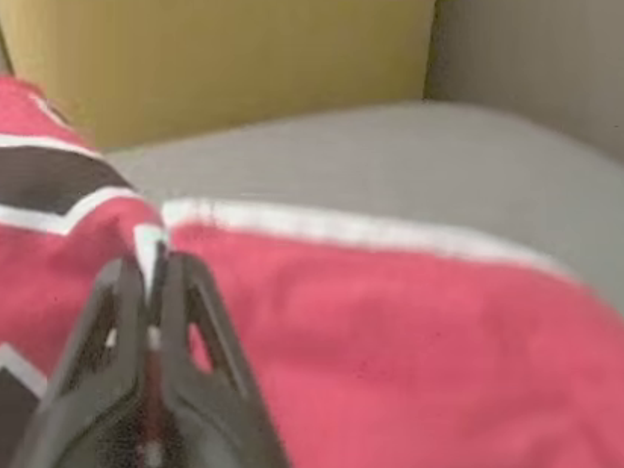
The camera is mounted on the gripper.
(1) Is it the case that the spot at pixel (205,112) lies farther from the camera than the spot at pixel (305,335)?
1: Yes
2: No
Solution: 1: Yes
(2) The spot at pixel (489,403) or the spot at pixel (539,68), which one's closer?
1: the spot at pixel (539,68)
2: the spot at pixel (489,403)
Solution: 2: the spot at pixel (489,403)
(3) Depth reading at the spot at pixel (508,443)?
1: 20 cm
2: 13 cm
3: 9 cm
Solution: 1: 20 cm
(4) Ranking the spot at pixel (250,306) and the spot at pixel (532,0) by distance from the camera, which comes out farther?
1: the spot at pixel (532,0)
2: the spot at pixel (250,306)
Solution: 1: the spot at pixel (532,0)
